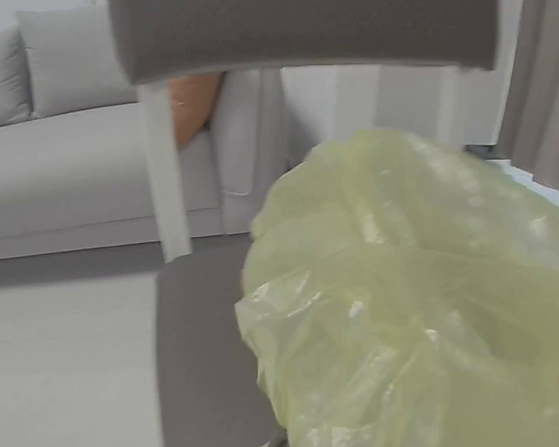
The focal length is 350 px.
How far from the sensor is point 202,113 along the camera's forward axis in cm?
79.4

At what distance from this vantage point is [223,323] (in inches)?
9.96

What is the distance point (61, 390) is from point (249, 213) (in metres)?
0.62

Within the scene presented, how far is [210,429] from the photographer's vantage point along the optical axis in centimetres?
18.1

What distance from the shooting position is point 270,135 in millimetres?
841

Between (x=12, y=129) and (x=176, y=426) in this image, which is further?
(x=12, y=129)

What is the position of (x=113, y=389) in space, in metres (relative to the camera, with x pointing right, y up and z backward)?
(-0.363, -0.351, -0.663)

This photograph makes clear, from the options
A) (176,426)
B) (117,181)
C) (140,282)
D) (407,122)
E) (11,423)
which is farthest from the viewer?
(407,122)

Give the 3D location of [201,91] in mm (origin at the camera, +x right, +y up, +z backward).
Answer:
(-174, 294, -750)

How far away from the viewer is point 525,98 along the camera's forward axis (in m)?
1.58

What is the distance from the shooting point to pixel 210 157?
2.804 feet

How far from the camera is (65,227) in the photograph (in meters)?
0.85

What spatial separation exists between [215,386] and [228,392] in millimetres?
11

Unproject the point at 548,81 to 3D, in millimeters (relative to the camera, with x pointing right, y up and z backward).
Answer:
(1322, 740, -1386)

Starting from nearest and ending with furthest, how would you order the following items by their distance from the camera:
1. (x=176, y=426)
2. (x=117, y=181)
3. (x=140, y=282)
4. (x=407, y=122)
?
1. (x=176, y=426)
2. (x=117, y=181)
3. (x=140, y=282)
4. (x=407, y=122)

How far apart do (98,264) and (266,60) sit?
3.231ft

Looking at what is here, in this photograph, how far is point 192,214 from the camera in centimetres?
89.9

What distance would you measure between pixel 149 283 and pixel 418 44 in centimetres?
90.4

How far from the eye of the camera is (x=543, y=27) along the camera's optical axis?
1.35m

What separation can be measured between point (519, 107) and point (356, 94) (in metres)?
1.37

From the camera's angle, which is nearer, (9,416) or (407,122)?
(9,416)

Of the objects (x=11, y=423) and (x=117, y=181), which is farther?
(x=117, y=181)

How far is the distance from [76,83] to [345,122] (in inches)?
37.31
